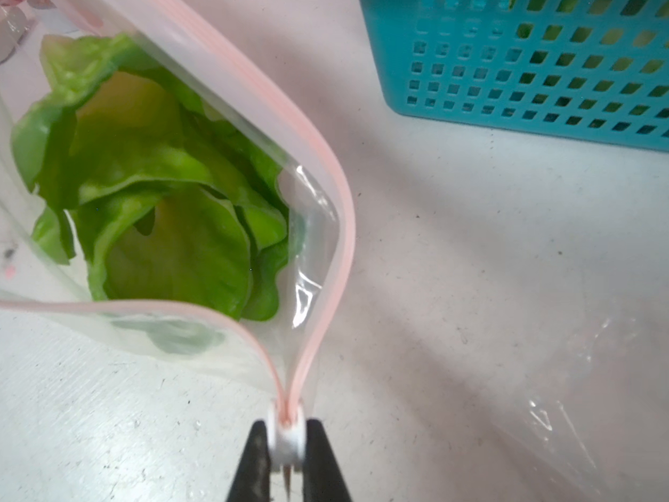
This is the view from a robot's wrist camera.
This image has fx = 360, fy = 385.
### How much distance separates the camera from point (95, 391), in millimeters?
approx. 180mm

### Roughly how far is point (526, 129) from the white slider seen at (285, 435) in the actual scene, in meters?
approx. 0.224m

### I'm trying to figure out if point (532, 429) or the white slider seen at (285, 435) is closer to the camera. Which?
the white slider seen at (285, 435)

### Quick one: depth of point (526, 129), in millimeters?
approx. 235mm

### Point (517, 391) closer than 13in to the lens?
yes

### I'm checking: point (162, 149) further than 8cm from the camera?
yes

